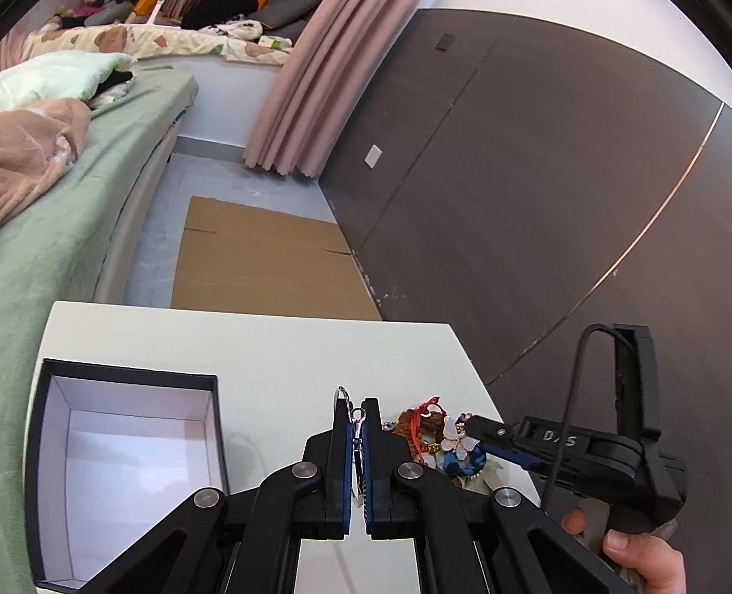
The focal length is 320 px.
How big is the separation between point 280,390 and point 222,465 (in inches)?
4.25

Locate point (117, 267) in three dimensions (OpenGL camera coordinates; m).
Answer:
(-0.452, 0.066, -0.444)

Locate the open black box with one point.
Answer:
[44,462]

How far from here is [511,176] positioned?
0.73 metres

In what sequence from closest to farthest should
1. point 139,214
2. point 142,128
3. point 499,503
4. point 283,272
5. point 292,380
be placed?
point 499,503, point 292,380, point 142,128, point 139,214, point 283,272

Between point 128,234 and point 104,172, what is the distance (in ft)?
0.78

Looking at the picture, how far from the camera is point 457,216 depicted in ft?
2.88

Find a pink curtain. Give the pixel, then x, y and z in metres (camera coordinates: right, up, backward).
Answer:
(311,83), at (-0.239, 1.007, -1.213)

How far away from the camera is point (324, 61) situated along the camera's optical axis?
45.02 inches

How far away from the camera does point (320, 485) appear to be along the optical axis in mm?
72

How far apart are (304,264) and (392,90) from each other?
0.91 metres

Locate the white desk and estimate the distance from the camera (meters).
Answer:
(270, 349), 0.253 meters

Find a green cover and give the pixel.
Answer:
[44, 237]

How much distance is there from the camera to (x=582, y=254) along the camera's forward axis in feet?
1.85

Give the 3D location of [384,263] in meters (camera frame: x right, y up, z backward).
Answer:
(0.067, 0.123, -1.144)

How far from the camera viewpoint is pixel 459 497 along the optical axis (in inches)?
2.67

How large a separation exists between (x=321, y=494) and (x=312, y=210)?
4.890ft

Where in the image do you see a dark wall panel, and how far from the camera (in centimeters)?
[532, 175], 67.9 centimeters

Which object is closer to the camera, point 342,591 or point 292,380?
point 342,591

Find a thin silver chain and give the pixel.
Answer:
(358,434)

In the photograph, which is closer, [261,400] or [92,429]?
[92,429]

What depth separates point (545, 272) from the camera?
0.64m

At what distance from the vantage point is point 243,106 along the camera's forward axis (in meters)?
1.29
